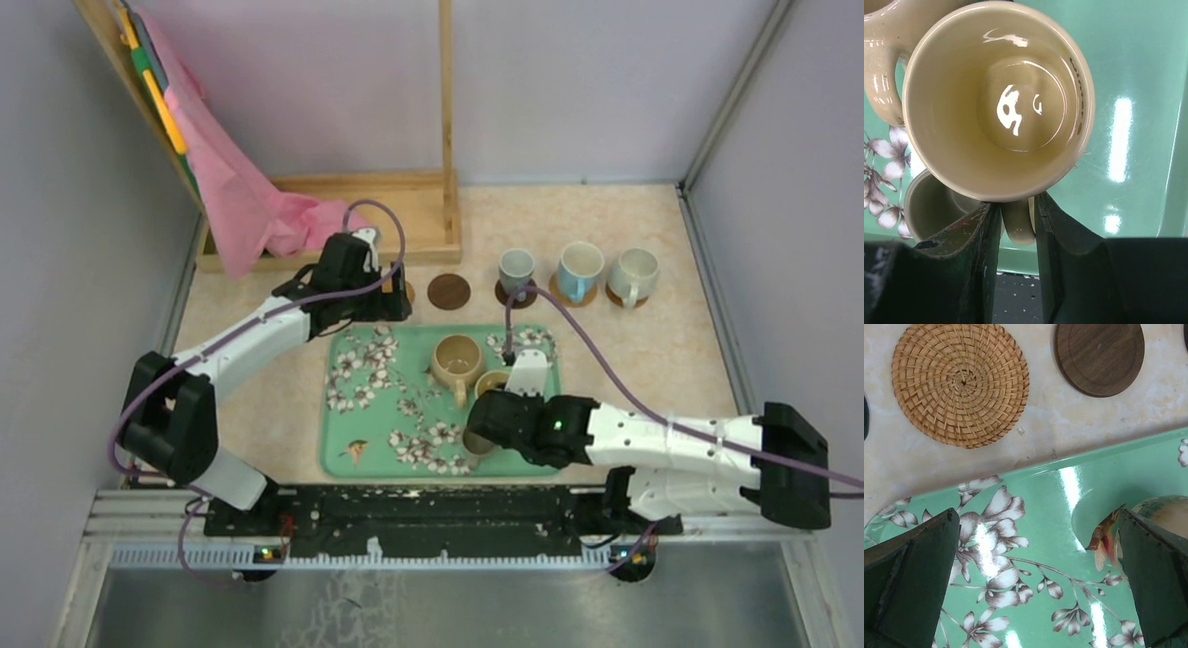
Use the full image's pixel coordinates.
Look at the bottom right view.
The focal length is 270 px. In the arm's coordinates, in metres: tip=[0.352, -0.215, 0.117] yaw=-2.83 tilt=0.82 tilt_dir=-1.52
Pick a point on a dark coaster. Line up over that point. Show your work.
Dark coaster: at (1099, 352)
Where the gripper would land: (1011, 494)
Gap right in the picture ≈ 0.080 m
Gap up in the picture ≈ 0.128 m
Picture right, in the arm's axes = (cos(yaw), sin(yaw)) = (cos(-2.83), sin(-2.83)) = (-0.952, -0.307)
Picture up, in the arm's axes = (-sin(yaw), cos(yaw)) = (0.307, -0.952)
Move = gap right × picture right + gap up × picture up = 0.080 × (-0.952, -0.307) + 0.128 × (0.307, -0.952) = (-0.037, -0.146) m
Goal = tip + move = (0.352, -0.215) + (-0.037, -0.146) = (0.315, -0.361) m
Length of the move = √((-0.037)² + (-0.146)²) = 0.151 m
Lined up before moving (within 0.02 m)? 0.151 ≥ 0.02, so no
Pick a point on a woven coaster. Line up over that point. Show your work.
Woven coaster: at (960, 379)
Where the gripper would land: (1011, 494)
Gap right in the picture ≈ -0.042 m
Gap up in the picture ≈ 0.095 m
Picture right, in the arm's axes = (cos(yaw), sin(yaw)) = (cos(-2.83), sin(-2.83)) = (-0.952, -0.307)
Picture up, in the arm's axes = (-sin(yaw), cos(yaw)) = (0.307, -0.952)
Move = gap right × picture right + gap up × picture up = -0.042 × (-0.952, -0.307) + 0.095 × (0.307, -0.952) = (0.069, -0.078) m
Goal = tip + move = (0.352, -0.215) + (0.069, -0.078) = (0.421, -0.293) m
Length of the move = √(0.069² + (-0.078)²) = 0.104 m
Lined up before moving (within 0.02 m)? 0.104 ≥ 0.02, so no
